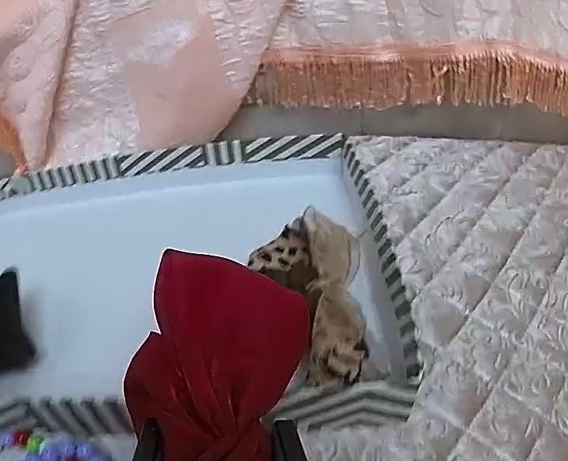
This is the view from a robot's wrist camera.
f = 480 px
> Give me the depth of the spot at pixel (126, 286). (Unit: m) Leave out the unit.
0.294
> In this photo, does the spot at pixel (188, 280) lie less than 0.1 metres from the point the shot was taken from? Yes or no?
No.
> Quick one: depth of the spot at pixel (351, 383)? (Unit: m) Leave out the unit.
0.189
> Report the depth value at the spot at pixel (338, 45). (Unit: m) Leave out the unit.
0.390
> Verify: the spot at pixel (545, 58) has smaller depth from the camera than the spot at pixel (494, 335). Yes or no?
No.
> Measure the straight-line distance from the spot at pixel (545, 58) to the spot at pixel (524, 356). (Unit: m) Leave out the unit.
0.298
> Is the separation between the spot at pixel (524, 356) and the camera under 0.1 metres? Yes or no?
No.
